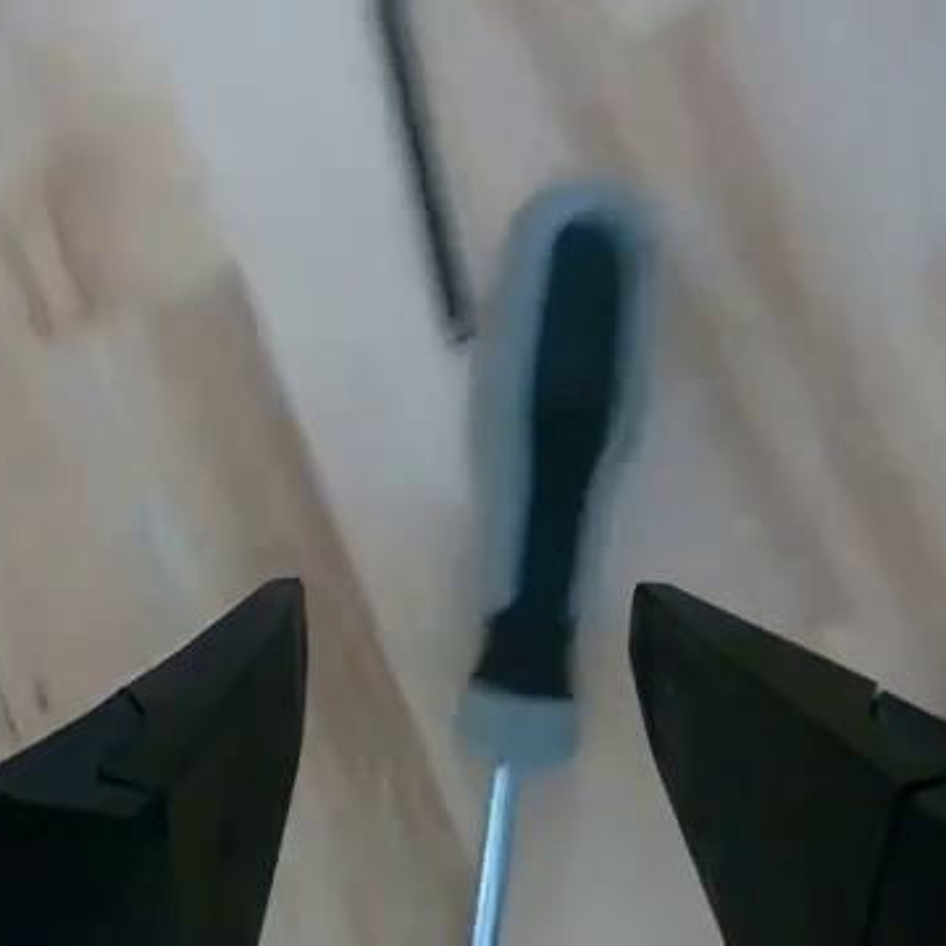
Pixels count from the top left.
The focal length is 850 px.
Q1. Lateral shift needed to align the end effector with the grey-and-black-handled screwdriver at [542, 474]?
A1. Approximately 1.4 cm to the right.

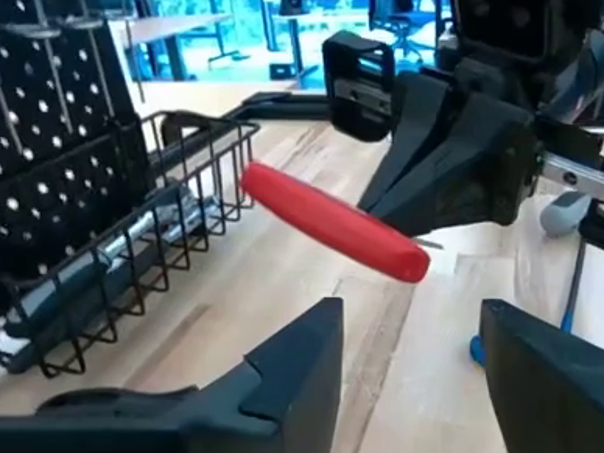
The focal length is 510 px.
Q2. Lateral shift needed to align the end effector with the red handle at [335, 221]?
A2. Approximately 2.0 cm to the left.

